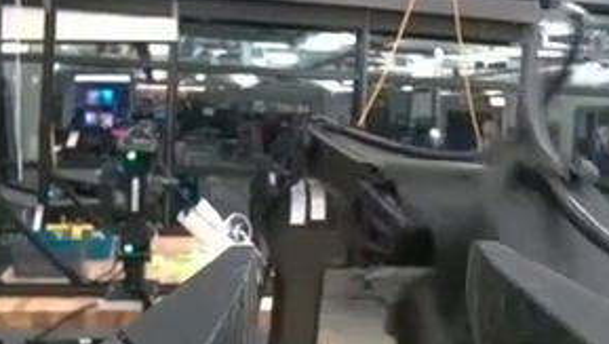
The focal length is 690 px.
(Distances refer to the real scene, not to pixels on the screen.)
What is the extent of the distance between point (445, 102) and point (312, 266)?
471.5 centimetres

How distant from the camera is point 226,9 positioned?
16.218ft

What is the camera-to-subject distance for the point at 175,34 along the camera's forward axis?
4.93m

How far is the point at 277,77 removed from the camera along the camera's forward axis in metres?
5.01

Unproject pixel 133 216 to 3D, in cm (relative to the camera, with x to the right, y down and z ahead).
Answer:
(-44.2, 11.4, 179.2)

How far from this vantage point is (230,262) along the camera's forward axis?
0.10 m

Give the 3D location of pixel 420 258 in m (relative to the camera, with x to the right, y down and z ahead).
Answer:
(0.054, 0.040, 0.319)

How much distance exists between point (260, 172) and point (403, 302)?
305 millimetres

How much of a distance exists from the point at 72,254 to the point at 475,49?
3.93 meters

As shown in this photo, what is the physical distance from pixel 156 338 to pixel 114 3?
513.0 cm

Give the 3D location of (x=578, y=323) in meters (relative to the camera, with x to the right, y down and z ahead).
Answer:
(0.031, 0.017, 0.077)

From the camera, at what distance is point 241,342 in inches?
3.53

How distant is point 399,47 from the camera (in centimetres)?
506.2

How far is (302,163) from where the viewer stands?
1.953 ft

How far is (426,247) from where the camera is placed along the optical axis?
31.7cm

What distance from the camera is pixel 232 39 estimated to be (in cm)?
496.9
